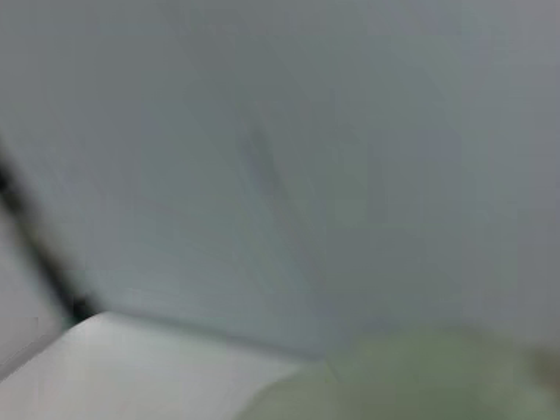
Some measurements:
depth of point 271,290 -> 651 millimeters
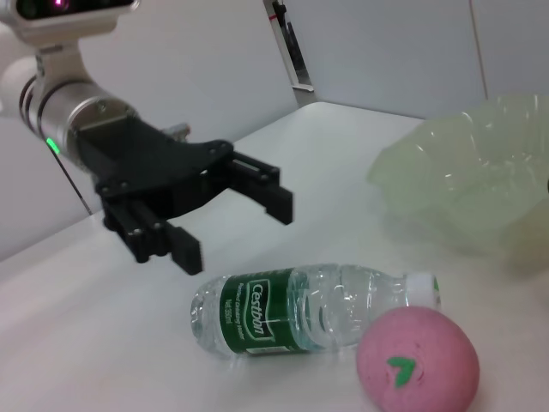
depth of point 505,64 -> 538 millimeters
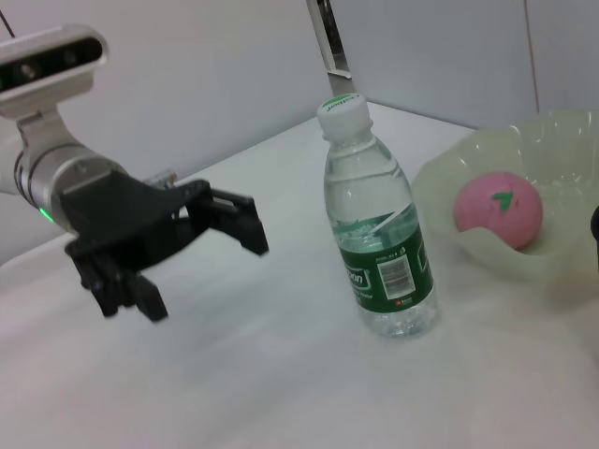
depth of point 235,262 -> 603 millimeters
